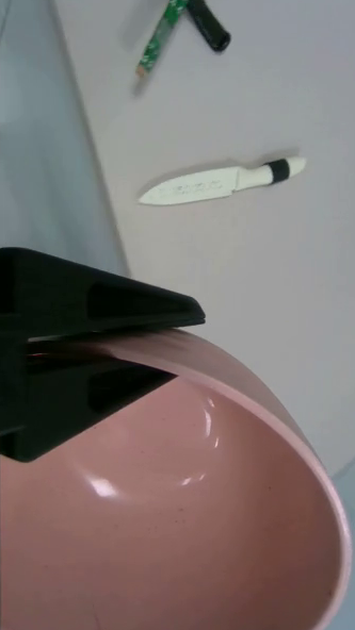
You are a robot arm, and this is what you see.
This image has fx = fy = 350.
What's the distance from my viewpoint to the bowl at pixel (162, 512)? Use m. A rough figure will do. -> approx. 0.16 metres
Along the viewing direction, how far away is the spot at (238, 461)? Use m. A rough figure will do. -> approx. 0.15 metres
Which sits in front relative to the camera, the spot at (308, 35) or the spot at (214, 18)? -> the spot at (214, 18)
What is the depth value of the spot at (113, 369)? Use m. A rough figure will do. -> approx. 0.08 metres
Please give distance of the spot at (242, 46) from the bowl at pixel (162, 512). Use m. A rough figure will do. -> approx. 0.31 metres
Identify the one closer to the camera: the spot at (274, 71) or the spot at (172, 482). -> the spot at (172, 482)
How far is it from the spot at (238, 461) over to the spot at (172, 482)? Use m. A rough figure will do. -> approx. 0.04 metres
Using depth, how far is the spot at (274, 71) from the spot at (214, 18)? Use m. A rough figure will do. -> approx. 0.07 metres
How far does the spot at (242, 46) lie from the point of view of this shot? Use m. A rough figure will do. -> approx. 0.25 metres
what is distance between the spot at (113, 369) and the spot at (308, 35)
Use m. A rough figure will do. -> approx. 0.34 metres
